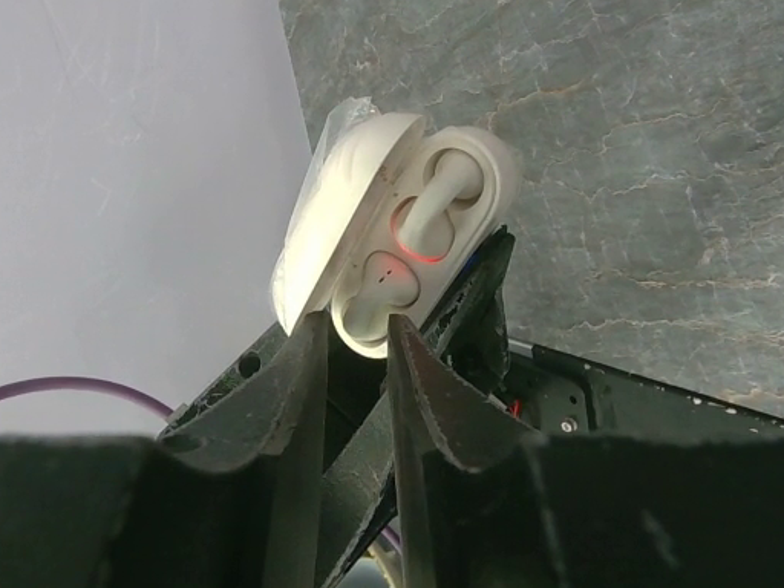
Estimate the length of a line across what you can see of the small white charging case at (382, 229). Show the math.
Physical size ≈ 5.3 cm
Edges: (325, 306), (459, 128)
Size in the image = √((459 − 325)² + (306 − 128)²) = 223 px
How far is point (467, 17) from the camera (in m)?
0.404
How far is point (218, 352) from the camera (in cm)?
69.5
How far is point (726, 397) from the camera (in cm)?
32.9
